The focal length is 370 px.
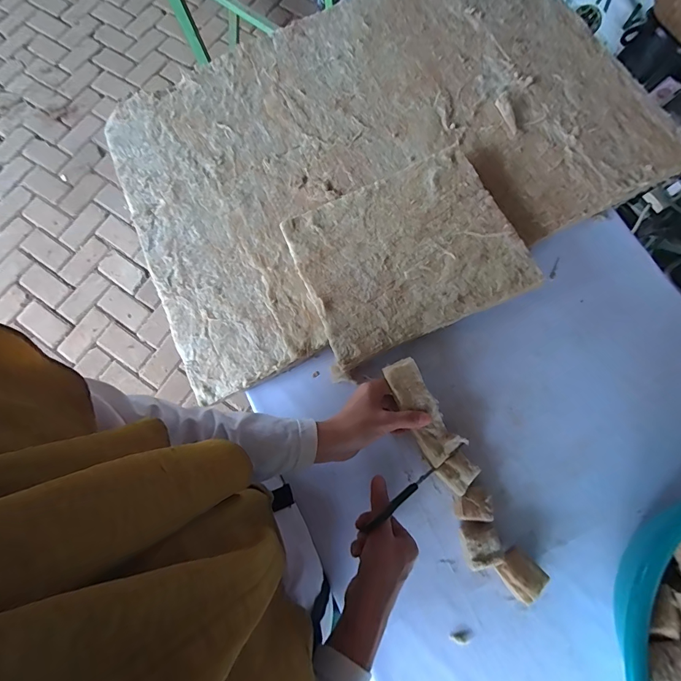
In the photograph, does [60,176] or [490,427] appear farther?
[60,176]

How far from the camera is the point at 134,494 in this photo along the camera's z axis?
22.4cm

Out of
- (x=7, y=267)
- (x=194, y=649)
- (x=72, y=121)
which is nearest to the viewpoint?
(x=194, y=649)

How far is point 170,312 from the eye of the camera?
53.3 centimetres

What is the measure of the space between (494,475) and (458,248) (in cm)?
29.7

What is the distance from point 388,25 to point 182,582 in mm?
785

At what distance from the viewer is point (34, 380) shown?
262 mm

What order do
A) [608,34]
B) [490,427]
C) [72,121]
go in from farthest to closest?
1. [72,121]
2. [608,34]
3. [490,427]

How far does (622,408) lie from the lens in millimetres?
472

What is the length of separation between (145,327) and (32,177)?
2.519 feet

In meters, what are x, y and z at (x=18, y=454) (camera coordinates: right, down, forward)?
(-0.172, 0.060, 0.210)

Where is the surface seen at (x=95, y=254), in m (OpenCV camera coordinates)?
(-0.915, -0.327, 1.427)

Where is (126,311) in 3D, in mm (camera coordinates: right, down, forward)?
(-766, -110, 1369)

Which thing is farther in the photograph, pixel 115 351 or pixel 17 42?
pixel 17 42

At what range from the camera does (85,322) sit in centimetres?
136.1

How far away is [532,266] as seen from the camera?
46.3 cm

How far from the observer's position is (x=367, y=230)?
494mm

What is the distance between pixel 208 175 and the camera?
569 millimetres

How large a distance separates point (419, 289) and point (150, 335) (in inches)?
46.31

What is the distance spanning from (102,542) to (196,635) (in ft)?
0.23

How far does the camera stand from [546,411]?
1.578 feet

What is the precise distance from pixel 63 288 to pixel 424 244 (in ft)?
4.77

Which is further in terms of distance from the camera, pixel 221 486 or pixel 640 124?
pixel 640 124
